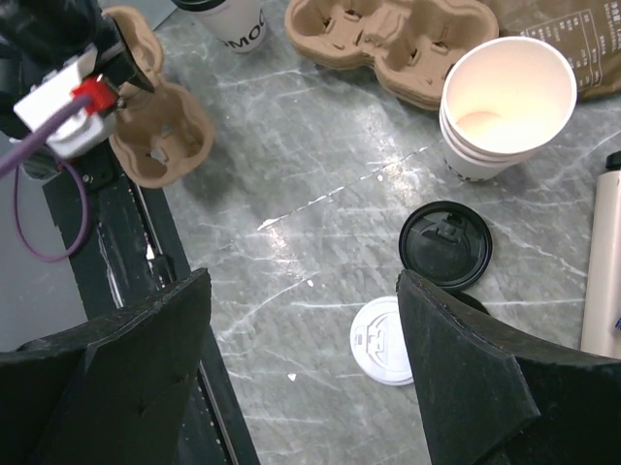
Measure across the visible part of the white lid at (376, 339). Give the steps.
Real size: about 8.2 cm
Opposite edges: (369, 302), (386, 384)
Size in the image = sqrt((386 - 369)^2 + (384 - 302)^2) = 84 px
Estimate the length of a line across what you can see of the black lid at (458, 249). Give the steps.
Real size: about 9.2 cm
Opposite edges: (405, 220), (487, 265)
Size in the image = sqrt((487 - 405)^2 + (265 - 220)^2) = 94 px
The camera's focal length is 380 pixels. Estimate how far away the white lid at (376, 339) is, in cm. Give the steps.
Depth = focal length * real size / size in the image = 380 * 8.2 / 84 = 37.1 cm
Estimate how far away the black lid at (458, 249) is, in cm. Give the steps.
Depth = focal length * real size / size in the image = 380 * 9.2 / 94 = 37.2 cm
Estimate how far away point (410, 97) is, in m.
0.38
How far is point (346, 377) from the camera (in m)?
0.41
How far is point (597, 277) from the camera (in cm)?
35.4
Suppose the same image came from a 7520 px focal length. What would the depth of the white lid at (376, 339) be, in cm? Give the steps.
Depth = focal length * real size / size in the image = 7520 * 8.2 / 84 = 734.1 cm
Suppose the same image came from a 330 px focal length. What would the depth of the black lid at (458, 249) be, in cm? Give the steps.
Depth = focal length * real size / size in the image = 330 * 9.2 / 94 = 32.3 cm
